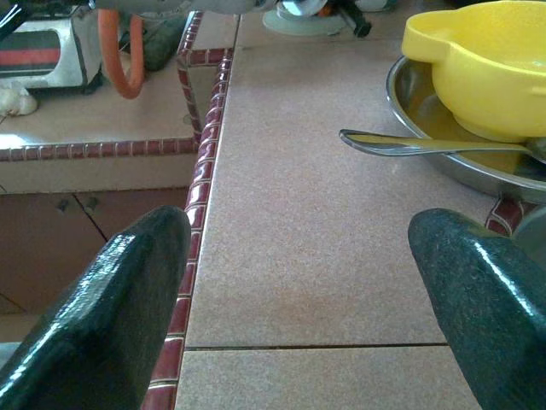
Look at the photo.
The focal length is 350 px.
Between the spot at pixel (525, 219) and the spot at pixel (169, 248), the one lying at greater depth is the spot at pixel (525, 219).
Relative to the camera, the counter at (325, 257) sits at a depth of 177 millimetres.
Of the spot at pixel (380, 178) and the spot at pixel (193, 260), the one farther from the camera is the spot at pixel (380, 178).
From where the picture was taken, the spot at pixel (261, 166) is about 227 millimetres away.
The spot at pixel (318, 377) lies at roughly 140 millimetres from the camera.
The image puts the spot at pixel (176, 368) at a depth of 148 millimetres.
